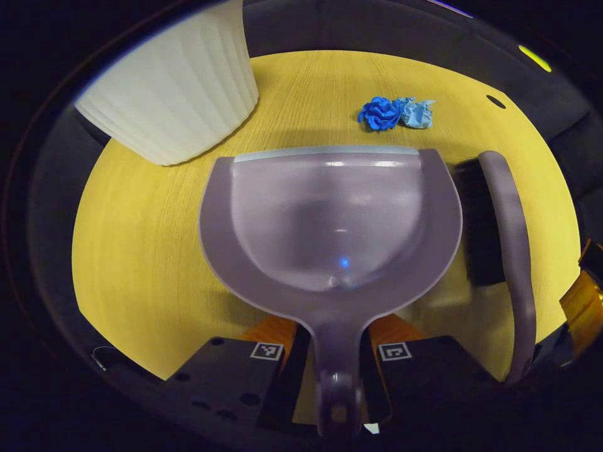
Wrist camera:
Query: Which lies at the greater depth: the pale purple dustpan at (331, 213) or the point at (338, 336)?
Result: the pale purple dustpan at (331, 213)
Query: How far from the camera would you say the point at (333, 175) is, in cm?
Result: 17.1 cm
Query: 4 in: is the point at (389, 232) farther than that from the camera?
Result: yes
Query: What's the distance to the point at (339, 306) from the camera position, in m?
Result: 0.121 m
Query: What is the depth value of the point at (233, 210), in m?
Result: 0.178 m
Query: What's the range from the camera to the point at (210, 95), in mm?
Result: 138 mm
